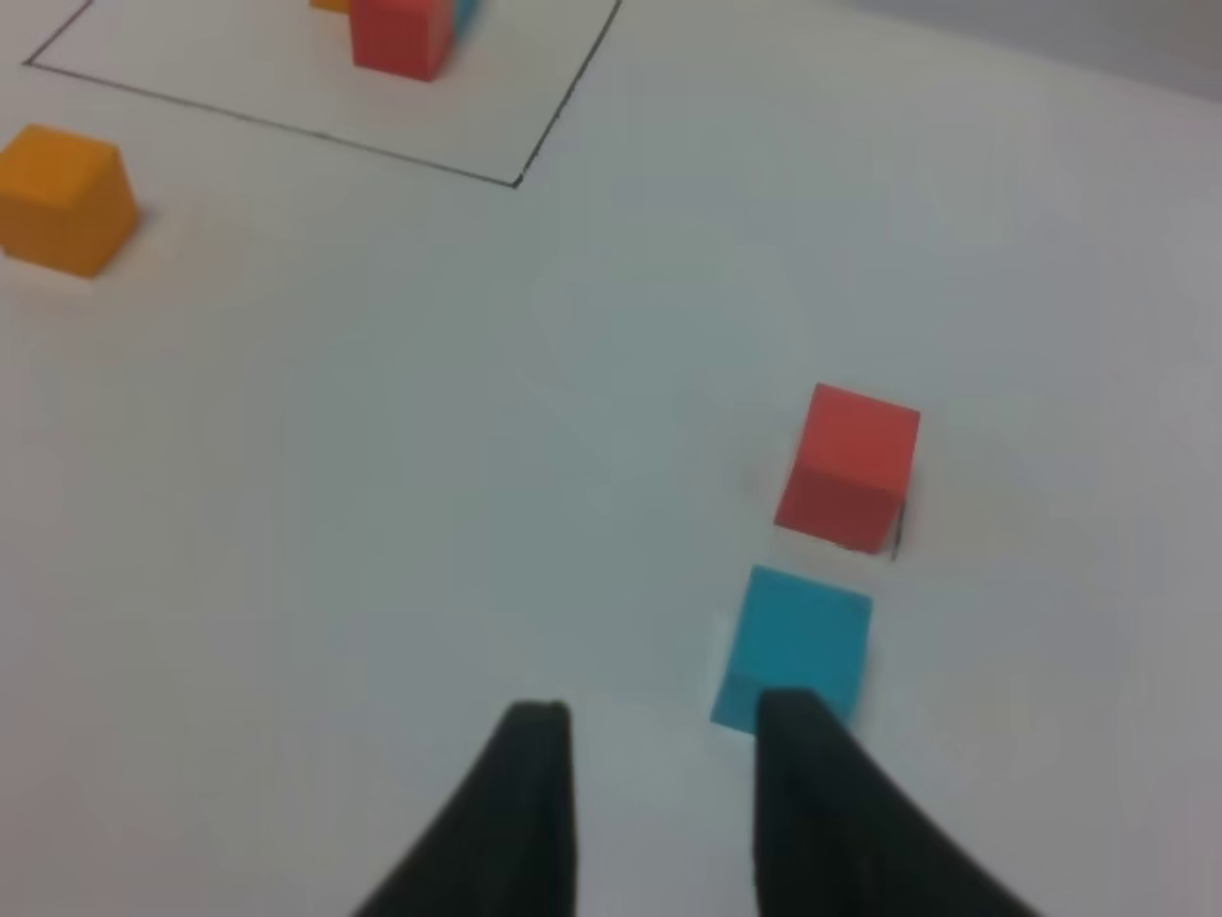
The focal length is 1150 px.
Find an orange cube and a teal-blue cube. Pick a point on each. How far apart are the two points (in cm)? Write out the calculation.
Orange cube: pixel (69, 214), depth ≈ 46.0 cm
Teal-blue cube: pixel (804, 629), depth ≈ 36.6 cm
Difference across the image ≈ 31.4 cm
Depth difference = 46.0 - 36.6 = 9.4 cm
Total distance = √(difference across the image² + depth difference²) = √(31.4² + 9.4²) = 32.8 cm
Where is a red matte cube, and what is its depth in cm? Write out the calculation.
Location: (846, 488)
Edge pixels: (830, 540), (873, 399)
Size in the image = √((873 - 830)² + (540 - 399)²) = 147 px
Real size ≈ 5.4 cm
Distance = focal length · real size / size in the image = 1150 · 5.4 / 147 = 42.2 cm
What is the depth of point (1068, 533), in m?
0.44
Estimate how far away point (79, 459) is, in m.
0.43
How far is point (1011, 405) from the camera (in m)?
0.48
